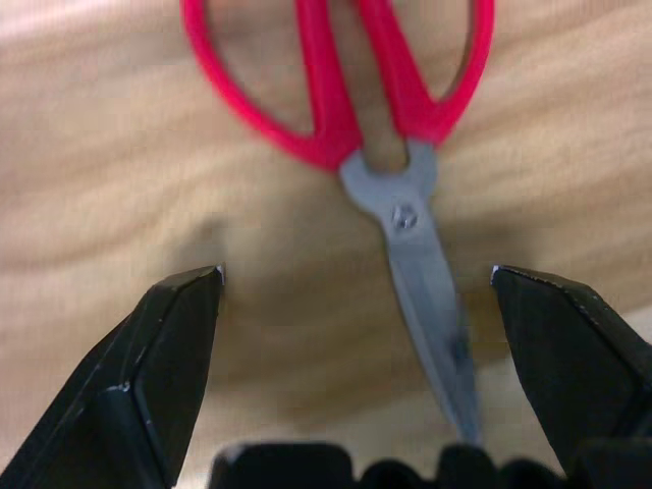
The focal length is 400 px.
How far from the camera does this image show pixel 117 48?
115mm

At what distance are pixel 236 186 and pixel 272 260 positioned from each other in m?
0.023

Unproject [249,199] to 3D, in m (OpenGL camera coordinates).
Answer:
(-0.021, 0.013, -0.110)

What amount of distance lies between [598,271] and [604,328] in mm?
49

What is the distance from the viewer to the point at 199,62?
113mm

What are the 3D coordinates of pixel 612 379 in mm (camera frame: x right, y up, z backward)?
(47, -22, -64)

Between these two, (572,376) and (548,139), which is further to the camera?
(548,139)

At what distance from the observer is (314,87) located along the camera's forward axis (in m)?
0.110

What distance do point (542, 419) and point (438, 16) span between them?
0.110 metres

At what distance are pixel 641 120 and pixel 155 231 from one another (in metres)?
0.142

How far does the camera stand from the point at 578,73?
115 mm

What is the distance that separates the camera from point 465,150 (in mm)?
112

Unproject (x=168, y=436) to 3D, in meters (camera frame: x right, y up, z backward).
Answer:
(-0.027, -0.033, -0.069)

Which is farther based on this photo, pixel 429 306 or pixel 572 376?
pixel 429 306

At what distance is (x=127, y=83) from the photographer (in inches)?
4.49

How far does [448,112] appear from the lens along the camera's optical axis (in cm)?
10.9

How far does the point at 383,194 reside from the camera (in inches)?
4.16

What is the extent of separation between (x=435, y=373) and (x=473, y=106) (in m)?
0.075

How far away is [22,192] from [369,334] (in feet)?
0.340

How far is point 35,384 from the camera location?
10.4 centimetres
